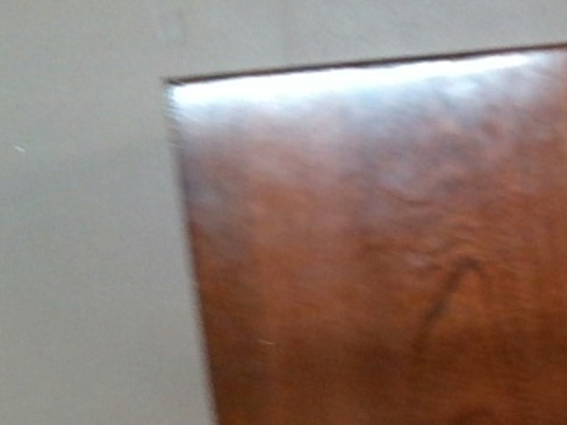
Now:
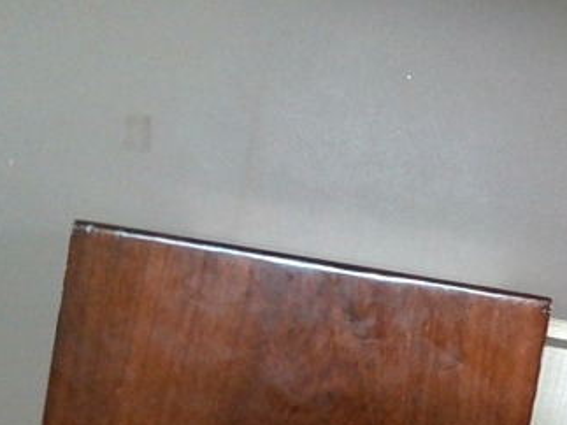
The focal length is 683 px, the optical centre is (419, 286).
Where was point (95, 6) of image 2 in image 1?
out of view
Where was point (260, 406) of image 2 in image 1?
[384, 210]
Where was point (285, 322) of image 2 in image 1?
[387, 125]
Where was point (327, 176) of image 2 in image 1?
[365, 21]
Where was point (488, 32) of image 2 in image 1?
out of view
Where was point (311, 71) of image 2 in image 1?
out of view
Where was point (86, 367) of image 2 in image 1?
[218, 215]
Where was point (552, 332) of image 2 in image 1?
out of view
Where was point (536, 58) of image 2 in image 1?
out of view
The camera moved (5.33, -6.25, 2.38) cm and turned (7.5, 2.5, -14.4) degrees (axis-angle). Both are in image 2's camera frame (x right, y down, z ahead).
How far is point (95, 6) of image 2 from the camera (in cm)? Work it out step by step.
In image 1: out of view, so can't triangulate
Estimated depth ≈ 55.3 cm
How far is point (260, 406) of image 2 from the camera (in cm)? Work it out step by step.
In image 1: (384, 210)
Lens distortion: small
With the camera's turn undone = (384, 210) rotated by (-7.5, -2.5, 14.4) degrees = (363, 289)
Shift in y = 289 - 406 = -117 px
Pixels from centre = 289 - 286 = 3 px
Depth = (focal length · move down - pixels from centre · move ahead) / shift = (683 · (-6.25) - 3 · 2.38) / (-117) = (-4268.75 - 7.14) / (-117) = -4275.89 / (-117) = 36.5 cm
